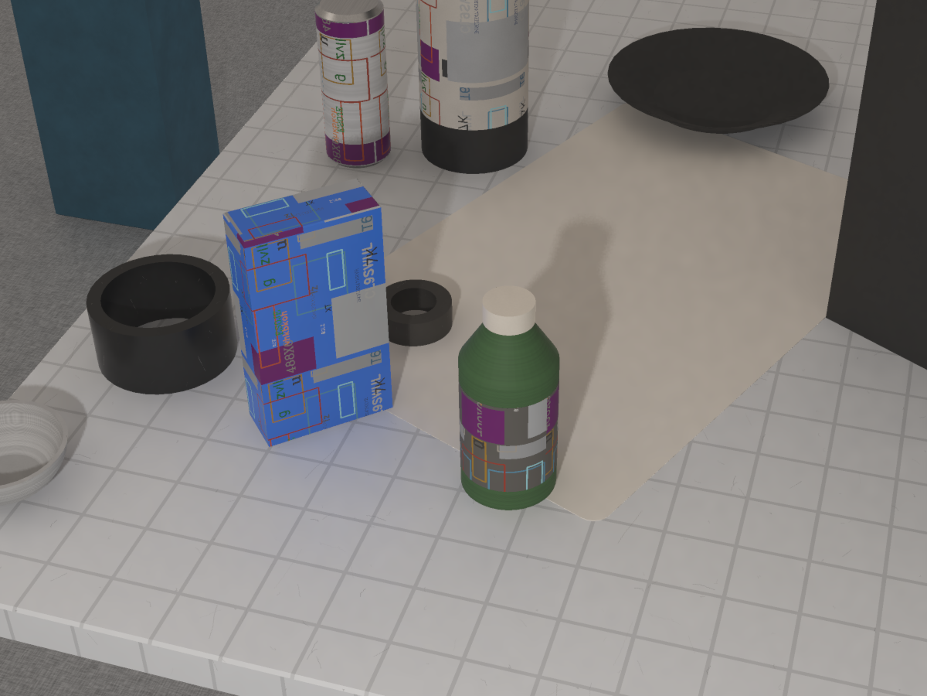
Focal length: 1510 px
[INFO] estimated 3D distance, the can at (354,81) to the box at (311,309) (centimetres): 32.4
[INFO] depth reading for the can at (354,81) (centimetres): 117.5
[INFO] estimated depth of the plate at (718,79) (centimetres): 132.9
[INFO] depth reading for the box at (311,309) (centimetres): 90.9
[INFO] estimated depth of the point at (833,213) (centimetres): 116.0
[INFO] depth to the point at (408,59) (centimetres): 137.9
